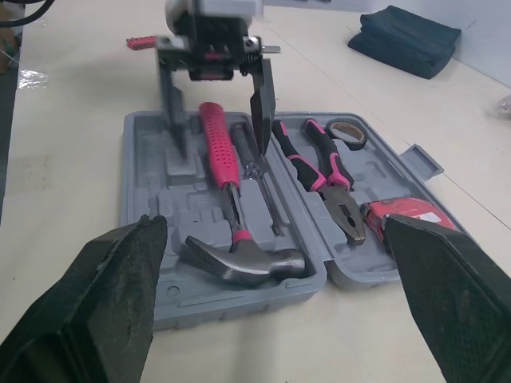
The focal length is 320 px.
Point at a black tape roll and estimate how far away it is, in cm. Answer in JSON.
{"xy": [338, 128], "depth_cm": 34.5}
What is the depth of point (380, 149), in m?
0.324
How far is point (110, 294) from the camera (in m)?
0.061
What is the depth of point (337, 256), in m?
0.203
